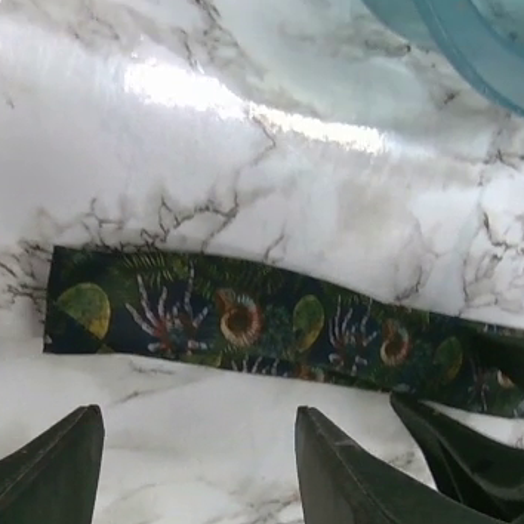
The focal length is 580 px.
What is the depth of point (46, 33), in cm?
17.3
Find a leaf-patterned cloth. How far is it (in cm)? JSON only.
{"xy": [210, 311], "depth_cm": 22.5}
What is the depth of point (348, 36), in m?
0.211
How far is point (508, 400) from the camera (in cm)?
31.2
